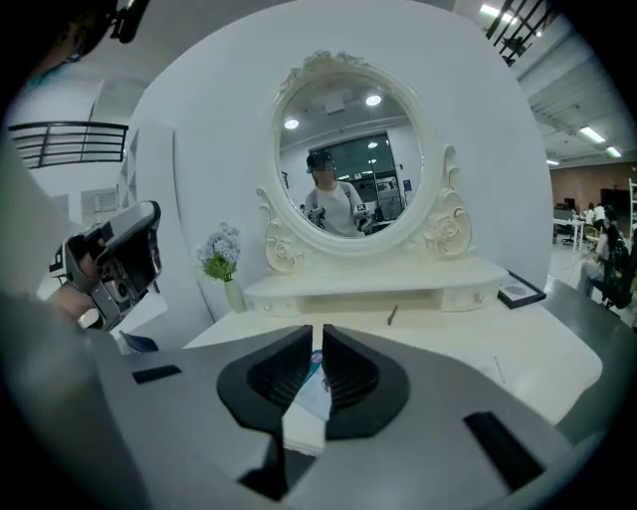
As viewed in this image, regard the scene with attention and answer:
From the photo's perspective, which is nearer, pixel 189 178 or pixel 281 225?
pixel 281 225

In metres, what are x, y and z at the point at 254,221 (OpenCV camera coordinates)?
(-0.245, -0.119, 0.533)

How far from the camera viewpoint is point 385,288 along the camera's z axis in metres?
0.327

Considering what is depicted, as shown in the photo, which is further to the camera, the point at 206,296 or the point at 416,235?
the point at 206,296

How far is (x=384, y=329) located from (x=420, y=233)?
270 millimetres

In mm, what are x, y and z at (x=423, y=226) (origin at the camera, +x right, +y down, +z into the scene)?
(283, -73, 360)

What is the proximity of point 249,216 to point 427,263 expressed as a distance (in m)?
0.624

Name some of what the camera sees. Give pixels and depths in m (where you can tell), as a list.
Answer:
- low shelf [378,279]: 0.372 m
- thin dark stick [392,315]: 0.344 m
- oval mirror [348,149]
- packet [315,383]: 0.213 m

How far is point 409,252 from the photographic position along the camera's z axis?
15.48 inches

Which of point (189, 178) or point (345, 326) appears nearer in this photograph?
point (345, 326)

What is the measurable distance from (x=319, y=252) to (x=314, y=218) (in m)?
0.109

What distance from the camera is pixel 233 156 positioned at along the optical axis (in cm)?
48.9

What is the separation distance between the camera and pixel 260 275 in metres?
0.589

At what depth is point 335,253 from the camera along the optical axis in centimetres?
45.0

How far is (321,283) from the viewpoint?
0.417 meters

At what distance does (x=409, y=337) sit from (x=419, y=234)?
26.7 cm

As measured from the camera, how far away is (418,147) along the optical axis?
1.087ft

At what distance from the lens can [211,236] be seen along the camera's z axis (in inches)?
15.63
